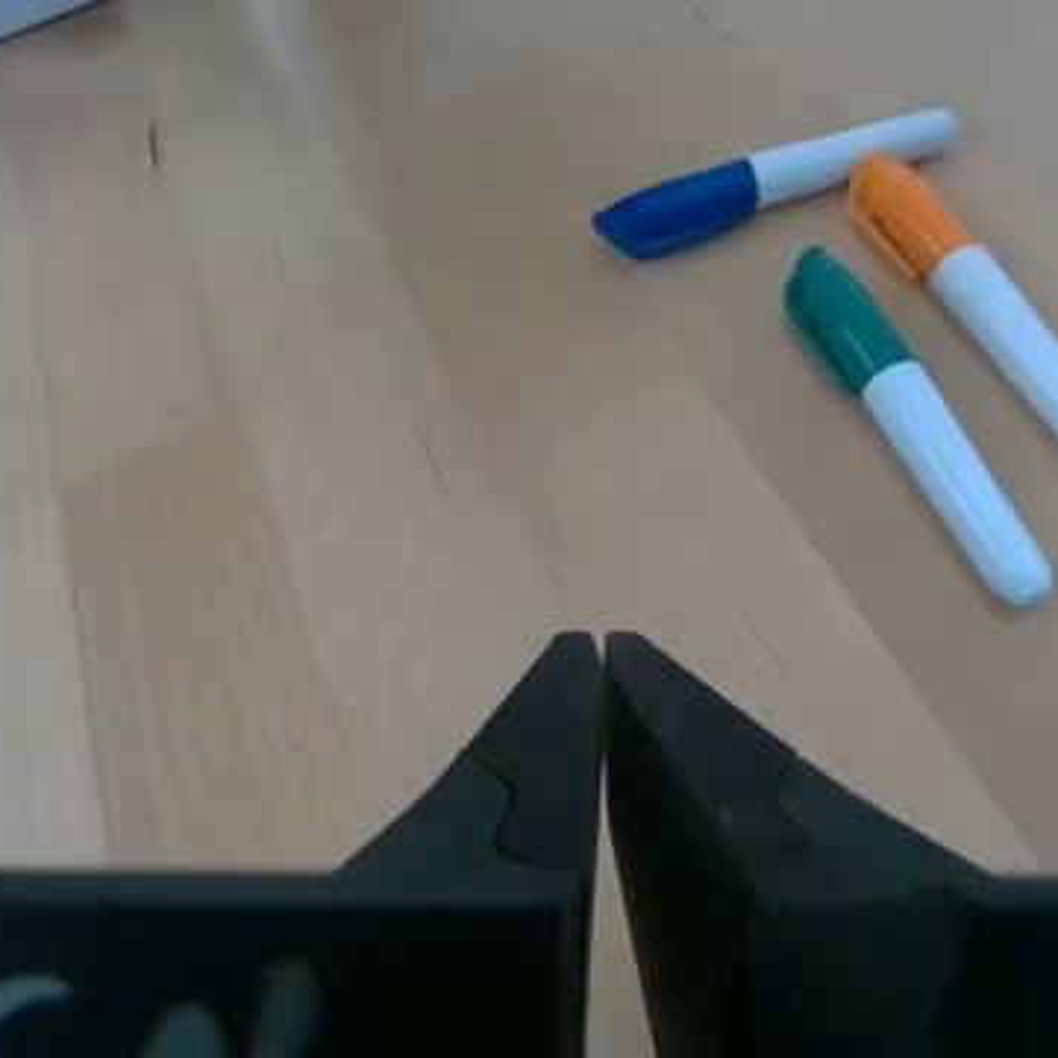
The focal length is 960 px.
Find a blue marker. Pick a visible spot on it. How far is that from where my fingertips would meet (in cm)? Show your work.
Where the fingertips would meet: at (607, 690), depth ~ 10.9 cm
Blue marker: at (700, 204), depth ~ 22.1 cm
Ahead = object depth - fingertip depth = 22.1 - 10.9 = 11.2 cm
Right of the fingertips ~ 3.3 cm
Down from the fingertips ~ -9.4 cm
Straight-line distance = sqrt(ahead**2 + right**2 + down**2) = sqrt(11.2**2 + 3.3**2 + (-9.4)**2) = 15.0 cm
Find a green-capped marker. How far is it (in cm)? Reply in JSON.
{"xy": [836, 318], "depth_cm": 19.6}
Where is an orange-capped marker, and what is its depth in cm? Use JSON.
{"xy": [903, 216], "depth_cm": 21.0}
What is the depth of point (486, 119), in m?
0.271
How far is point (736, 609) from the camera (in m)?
0.176
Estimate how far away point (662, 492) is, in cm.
19.3
